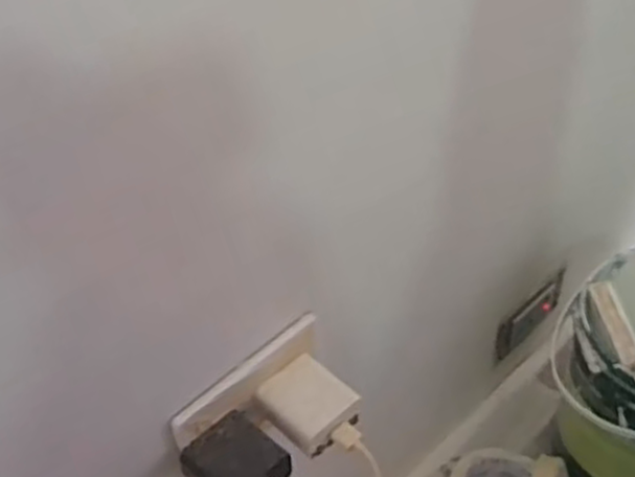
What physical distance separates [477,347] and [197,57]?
53.1 cm

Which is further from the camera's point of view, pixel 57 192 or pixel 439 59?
pixel 439 59

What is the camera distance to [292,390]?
51.8 cm

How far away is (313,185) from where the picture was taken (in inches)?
18.91

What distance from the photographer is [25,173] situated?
0.33m

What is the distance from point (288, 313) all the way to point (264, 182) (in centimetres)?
12.0

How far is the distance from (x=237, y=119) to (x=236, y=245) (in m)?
0.08

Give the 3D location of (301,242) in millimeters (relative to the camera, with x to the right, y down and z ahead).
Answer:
(-10, 2, 505)

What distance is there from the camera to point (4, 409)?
1.294 feet

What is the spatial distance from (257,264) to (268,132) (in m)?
0.10

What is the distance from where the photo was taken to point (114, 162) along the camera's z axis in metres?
0.37

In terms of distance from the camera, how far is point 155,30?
0.36m

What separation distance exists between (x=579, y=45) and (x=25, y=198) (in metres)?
0.46

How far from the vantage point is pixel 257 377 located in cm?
52.3

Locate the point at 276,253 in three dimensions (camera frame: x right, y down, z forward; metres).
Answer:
(-0.025, 0.009, 0.494)

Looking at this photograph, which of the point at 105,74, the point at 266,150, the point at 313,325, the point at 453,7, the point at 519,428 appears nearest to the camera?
the point at 105,74

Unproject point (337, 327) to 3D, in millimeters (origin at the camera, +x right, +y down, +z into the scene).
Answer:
(14, 66, 593)

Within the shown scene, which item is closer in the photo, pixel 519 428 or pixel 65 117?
pixel 65 117

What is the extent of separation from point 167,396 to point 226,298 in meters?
0.07

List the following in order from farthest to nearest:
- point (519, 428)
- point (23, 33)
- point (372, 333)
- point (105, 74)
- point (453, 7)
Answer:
point (519, 428) > point (372, 333) > point (453, 7) > point (105, 74) > point (23, 33)

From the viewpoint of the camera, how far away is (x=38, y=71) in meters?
0.32

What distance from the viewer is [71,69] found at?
1.091ft
